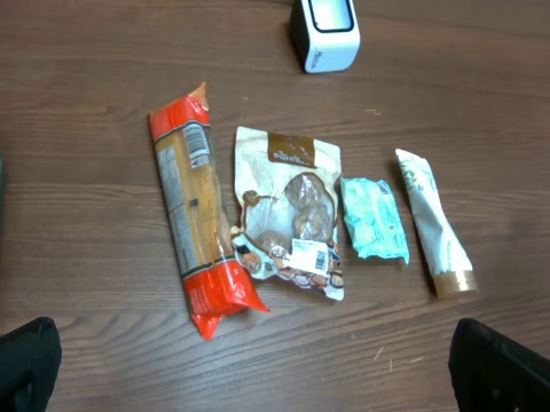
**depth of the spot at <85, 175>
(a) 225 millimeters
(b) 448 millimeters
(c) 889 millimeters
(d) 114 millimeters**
b

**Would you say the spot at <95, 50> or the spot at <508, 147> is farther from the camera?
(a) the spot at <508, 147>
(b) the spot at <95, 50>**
a

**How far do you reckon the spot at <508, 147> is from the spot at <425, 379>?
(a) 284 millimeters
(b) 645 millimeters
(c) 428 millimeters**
c

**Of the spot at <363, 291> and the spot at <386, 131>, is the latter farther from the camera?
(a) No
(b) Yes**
b

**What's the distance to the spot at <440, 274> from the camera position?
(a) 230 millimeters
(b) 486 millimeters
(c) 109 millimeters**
b

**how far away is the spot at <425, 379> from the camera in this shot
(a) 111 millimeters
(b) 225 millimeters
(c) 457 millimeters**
c

